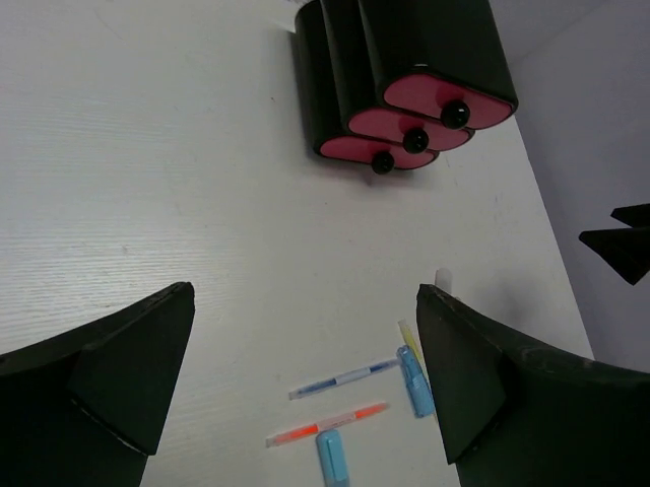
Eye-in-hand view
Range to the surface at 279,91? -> 19.9 inches
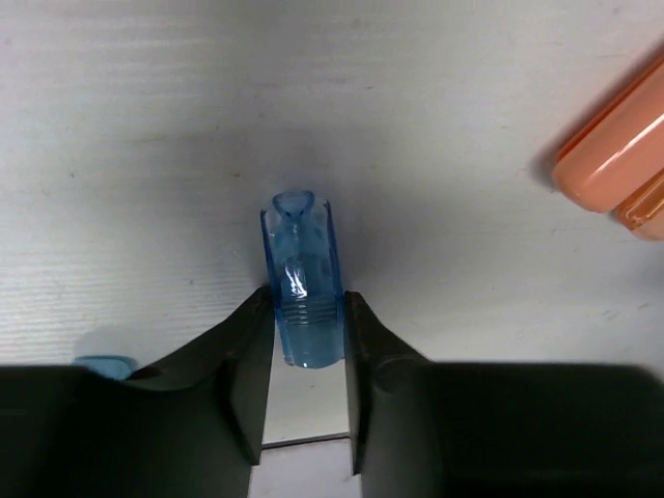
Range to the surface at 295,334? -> 5.7 inches
